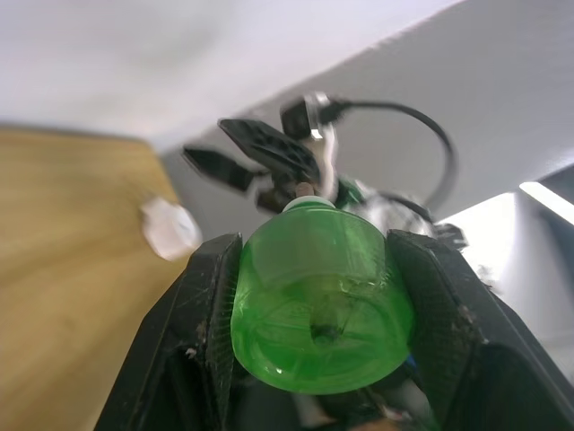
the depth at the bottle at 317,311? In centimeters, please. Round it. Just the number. 8
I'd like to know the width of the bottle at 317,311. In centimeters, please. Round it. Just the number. 4
